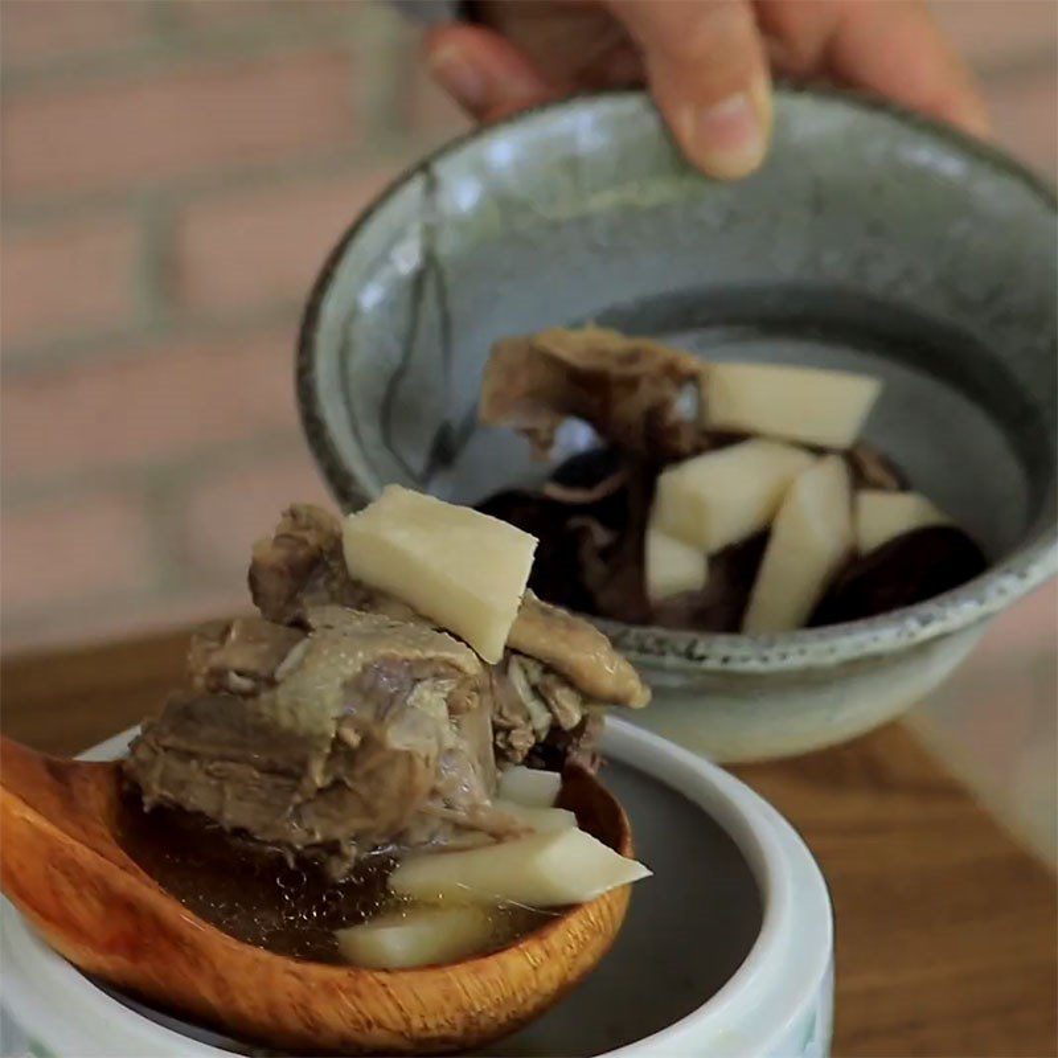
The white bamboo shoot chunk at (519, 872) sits 0.409 metres from the camera.
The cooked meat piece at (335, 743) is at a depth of 0.397 metres.
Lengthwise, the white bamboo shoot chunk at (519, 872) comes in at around 0.043 metres.
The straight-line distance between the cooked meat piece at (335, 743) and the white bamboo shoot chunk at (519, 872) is 0.039 metres.
